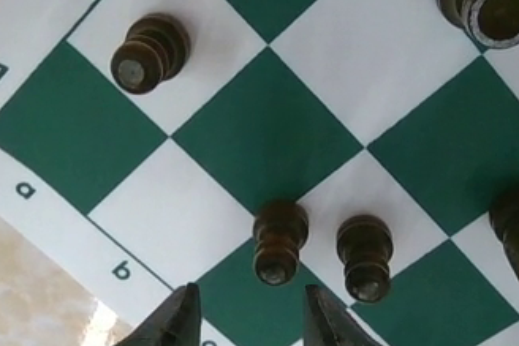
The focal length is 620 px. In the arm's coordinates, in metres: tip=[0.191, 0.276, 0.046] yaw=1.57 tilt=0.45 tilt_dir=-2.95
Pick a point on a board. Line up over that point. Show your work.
Board: at (328, 90)
Spot straight below the gripper: (256, 275)
Gap right in the image ≈ 0.016 m
Gap up in the image ≈ 0.043 m
Image right, in the arm's axes = (cos(yaw), sin(yaw)) = (cos(1.57), sin(1.57)) = (0.001, 1.000)
Image up, in the arm's axes = (-sin(yaw), cos(yaw)) = (-1.000, 0.001)
Move = gap right × image right + gap up × image up = 0.016 × (0.001, 1.000) + 0.043 × (-1.000, 0.001) = (-0.043, 0.016) m
Target = tip + move = (0.191, 0.276) + (-0.043, 0.016) = (0.148, 0.292) m
Length of the move = √((-0.043)² + 0.016²) = 0.046 m
Lined up before the move (within 0.02 m)? 0.046 ≥ 0.02, so no
